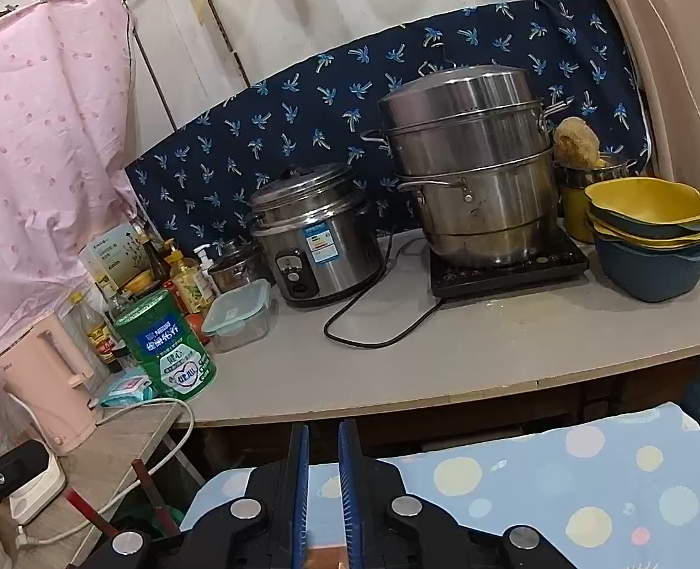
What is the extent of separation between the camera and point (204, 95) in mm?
1006

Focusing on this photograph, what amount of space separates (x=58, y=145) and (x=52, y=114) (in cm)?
9.8

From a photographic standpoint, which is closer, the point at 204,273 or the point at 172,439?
the point at 172,439

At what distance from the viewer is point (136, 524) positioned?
533mm

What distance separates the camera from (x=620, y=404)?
1.767ft

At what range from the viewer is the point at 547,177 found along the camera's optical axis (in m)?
0.554

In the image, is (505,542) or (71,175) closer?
(505,542)

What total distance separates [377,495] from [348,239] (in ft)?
2.276

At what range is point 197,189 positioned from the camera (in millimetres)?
1052

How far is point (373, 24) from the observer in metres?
0.857

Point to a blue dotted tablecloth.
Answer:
(564, 481)

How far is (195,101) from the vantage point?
40.06 inches

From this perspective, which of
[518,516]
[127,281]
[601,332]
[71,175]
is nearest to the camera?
[518,516]

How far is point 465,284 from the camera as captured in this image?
2.007ft

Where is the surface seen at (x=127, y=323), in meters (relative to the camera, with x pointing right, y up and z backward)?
(-0.378, -0.056, -0.569)

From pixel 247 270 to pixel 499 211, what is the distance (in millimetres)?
651

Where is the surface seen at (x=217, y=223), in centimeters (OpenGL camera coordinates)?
(-40.0, 19.5, -110.9)

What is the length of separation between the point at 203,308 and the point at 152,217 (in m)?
0.412
